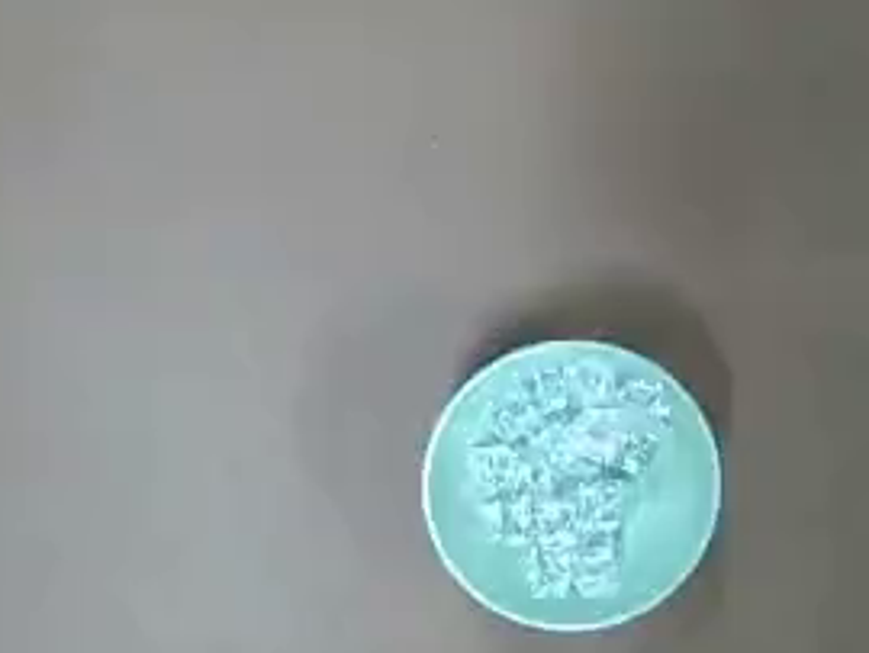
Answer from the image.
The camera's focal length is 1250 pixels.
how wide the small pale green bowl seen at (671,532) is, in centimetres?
14.0 centimetres
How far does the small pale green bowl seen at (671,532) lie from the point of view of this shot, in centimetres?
59.6 centimetres
